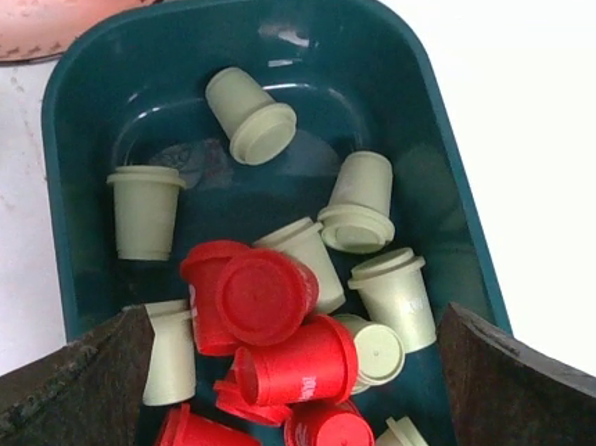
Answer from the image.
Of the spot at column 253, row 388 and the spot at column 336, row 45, the spot at column 253, row 388 is higher.
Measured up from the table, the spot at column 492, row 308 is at 2.6 inches.
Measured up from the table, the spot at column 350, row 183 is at 1.1 inches.
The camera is 10.7 inches above the table.
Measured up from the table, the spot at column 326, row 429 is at 1.8 inches.
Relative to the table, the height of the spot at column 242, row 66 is 0.8 inches.
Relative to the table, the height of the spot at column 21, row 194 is 0.0 inches.
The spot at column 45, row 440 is 7.0 inches above the table.
